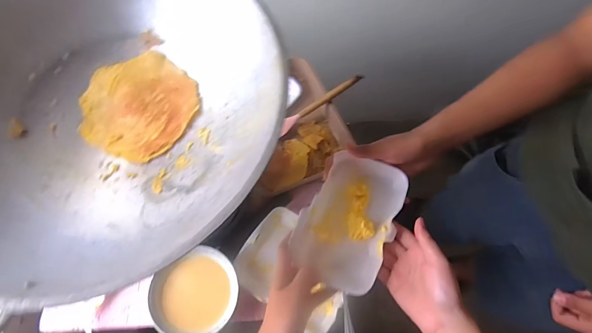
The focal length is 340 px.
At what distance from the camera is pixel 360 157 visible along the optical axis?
0.471m

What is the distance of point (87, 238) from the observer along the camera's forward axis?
39.1cm

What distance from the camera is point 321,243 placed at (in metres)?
0.446

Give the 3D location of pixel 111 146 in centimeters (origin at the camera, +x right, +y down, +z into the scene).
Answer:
(-25.4, -2.8, 46.9)

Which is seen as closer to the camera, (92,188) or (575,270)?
(92,188)

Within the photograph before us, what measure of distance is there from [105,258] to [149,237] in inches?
1.84

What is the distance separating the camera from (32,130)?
468mm

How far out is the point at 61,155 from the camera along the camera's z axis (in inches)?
18.07

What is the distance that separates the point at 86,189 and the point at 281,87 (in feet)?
0.957

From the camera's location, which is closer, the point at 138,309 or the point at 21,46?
the point at 21,46

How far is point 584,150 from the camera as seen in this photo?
0.475 m

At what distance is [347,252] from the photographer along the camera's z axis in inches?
17.50

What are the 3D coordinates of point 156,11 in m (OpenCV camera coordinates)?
(-0.204, -0.227, 0.496)

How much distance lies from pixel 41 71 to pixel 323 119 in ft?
1.896

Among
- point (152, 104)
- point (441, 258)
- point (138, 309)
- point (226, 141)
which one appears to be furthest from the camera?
point (138, 309)

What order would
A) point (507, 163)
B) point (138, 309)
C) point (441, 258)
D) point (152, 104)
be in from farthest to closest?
point (138, 309), point (507, 163), point (152, 104), point (441, 258)

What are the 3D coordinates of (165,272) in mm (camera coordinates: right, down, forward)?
(-256, 208, 663)

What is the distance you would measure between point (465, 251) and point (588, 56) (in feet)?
3.027

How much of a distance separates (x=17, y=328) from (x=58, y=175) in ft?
1.742

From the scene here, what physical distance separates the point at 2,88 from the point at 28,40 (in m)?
0.076

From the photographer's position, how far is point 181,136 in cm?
47.5

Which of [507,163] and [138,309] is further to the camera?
[138,309]

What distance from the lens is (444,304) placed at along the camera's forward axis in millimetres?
374
